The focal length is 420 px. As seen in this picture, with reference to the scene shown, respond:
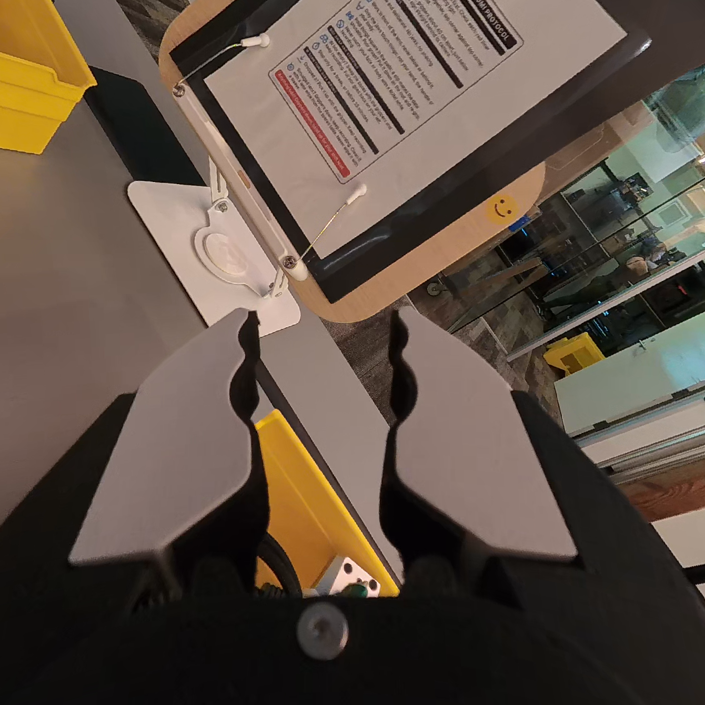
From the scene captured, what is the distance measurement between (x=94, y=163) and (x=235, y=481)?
1.666 ft

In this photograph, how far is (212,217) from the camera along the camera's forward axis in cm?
53.4

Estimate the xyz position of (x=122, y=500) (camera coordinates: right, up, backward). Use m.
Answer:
(-0.038, -0.024, -0.069)

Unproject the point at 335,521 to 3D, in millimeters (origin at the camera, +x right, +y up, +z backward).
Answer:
(-14, -125, -325)

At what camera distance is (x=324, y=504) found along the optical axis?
32.5cm

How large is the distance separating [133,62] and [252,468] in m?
0.744

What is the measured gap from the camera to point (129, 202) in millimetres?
451

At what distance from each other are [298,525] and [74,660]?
306mm

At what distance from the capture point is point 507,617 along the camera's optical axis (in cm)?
5.4

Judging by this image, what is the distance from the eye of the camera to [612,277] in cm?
453.9

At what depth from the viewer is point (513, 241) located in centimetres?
477.8

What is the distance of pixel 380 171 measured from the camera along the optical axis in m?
0.365

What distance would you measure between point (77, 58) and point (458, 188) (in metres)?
0.345

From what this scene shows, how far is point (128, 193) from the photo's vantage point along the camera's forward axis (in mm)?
454

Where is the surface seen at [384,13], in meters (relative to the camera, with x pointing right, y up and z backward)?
(0.026, 0.290, -0.350)

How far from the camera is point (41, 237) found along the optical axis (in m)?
0.354

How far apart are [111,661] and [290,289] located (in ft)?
1.876
